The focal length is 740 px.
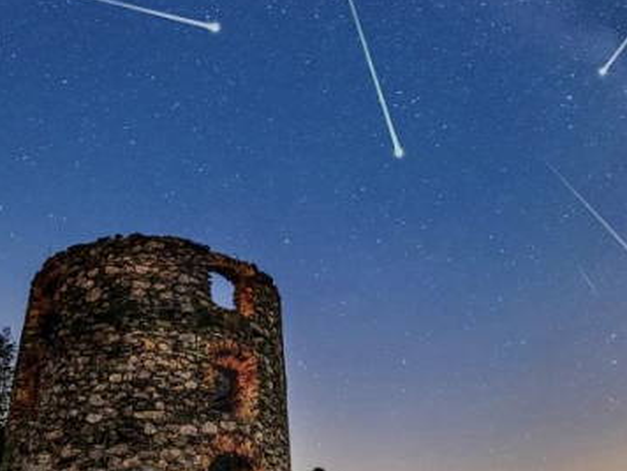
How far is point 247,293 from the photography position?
17.2 m

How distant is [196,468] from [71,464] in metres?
2.47

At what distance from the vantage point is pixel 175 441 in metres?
14.4

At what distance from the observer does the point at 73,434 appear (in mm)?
14479

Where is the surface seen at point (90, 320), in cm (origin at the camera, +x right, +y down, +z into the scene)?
(-478, 190, 1528)

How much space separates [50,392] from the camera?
15.2 metres

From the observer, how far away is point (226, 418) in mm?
15352

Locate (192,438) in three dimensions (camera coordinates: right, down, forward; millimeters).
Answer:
(-2458, 4072, 14630)

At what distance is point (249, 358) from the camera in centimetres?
1631

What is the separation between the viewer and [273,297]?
59.5 ft

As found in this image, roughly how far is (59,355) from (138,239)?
3.00 metres

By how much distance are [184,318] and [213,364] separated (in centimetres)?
116

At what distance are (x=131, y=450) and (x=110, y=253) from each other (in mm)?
4211

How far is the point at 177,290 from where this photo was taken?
15.7 metres

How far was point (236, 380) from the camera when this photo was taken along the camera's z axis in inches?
633

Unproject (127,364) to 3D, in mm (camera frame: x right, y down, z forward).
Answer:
(-3814, 2686, 14698)

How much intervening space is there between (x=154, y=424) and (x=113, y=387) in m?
1.10

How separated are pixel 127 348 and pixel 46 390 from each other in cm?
223
